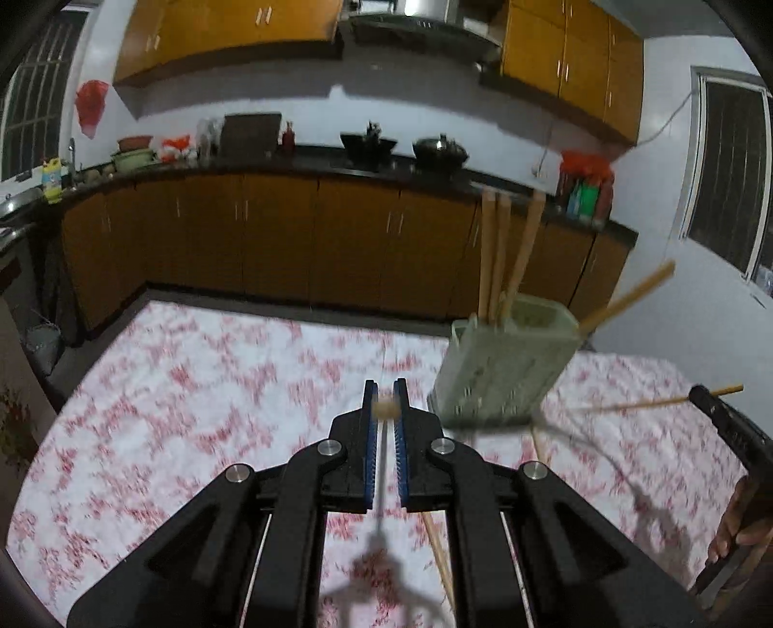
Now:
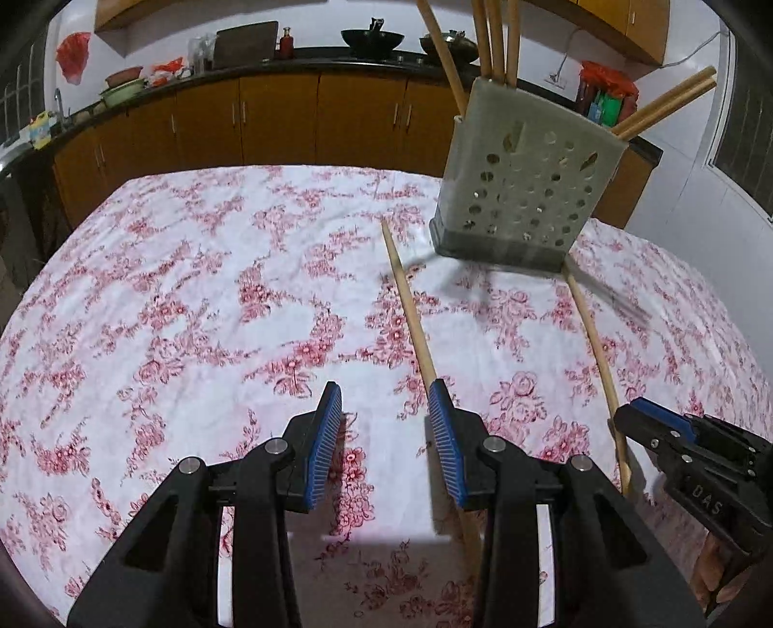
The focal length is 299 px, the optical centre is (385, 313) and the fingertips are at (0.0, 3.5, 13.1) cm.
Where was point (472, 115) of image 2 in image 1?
[465, 343]
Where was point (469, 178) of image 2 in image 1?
[460, 385]
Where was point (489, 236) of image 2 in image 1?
[473, 416]
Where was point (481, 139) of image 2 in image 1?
[470, 360]
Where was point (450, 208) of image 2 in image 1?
[445, 403]
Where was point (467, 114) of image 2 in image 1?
[462, 341]
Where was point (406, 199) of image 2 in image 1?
[408, 370]
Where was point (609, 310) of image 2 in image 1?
[565, 449]
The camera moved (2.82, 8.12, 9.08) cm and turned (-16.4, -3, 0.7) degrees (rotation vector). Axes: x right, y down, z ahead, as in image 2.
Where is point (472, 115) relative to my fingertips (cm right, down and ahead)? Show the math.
Same point in image 1: (465, 343)
Lens distortion: too large to triangulate
Depth by eye ~ 15.5 cm
Right of the camera ~ 5.6 cm
Down from the camera ~ -12.8 cm
Offset = (right, down, depth) - fingertips = (5.6, -12.8, 15.5) - (0.0, 3.5, 13.1) = (5.6, -16.3, 2.4) cm
Between the fingers? no
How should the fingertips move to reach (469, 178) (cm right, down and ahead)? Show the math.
Same point in image 1: (460, 385)
Lens distortion: too large to triangulate
Depth by eye ~ 18.6 cm
Right of the camera ~ 5.8 cm
Down from the camera ~ -9.4 cm
Offset = (right, down, depth) - fingertips = (5.8, -9.4, 18.6) - (0.0, 3.5, 13.1) = (5.8, -12.9, 5.5) cm
Between the fingers? no
